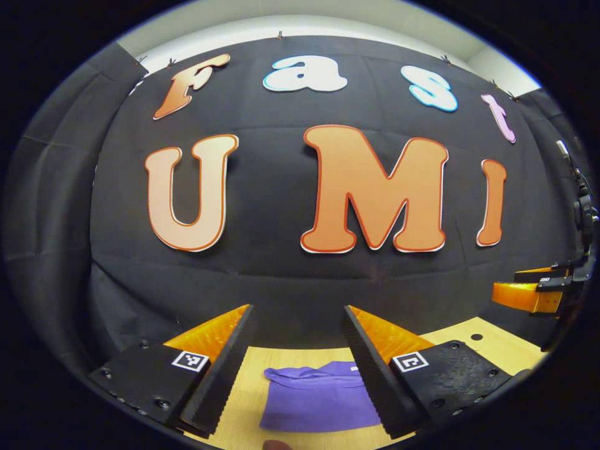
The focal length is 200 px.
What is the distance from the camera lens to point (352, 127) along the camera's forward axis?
1.368 ft

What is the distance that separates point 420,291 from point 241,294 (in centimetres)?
50.4

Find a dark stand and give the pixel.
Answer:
(582, 206)

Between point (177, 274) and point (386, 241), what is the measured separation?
22.86 inches

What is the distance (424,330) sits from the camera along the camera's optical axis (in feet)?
1.712

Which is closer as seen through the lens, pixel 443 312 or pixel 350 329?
pixel 350 329

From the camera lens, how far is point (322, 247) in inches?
17.65

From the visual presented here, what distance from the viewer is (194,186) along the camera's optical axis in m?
0.457

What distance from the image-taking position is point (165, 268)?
0.496 m

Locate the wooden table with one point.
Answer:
[499,347]

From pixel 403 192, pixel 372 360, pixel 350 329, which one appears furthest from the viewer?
pixel 403 192

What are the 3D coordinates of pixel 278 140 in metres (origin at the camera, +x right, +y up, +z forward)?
(-0.051, 0.227, 0.436)

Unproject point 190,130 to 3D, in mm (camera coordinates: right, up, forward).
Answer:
(-316, 311, 455)

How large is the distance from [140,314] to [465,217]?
116.7 centimetres

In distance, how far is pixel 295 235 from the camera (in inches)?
17.85

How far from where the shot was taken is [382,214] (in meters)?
0.425

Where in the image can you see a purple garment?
[314,400]

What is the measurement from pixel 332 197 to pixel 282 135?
208 mm

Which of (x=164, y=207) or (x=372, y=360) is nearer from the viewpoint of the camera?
(x=372, y=360)

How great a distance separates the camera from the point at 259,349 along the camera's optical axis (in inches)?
22.44
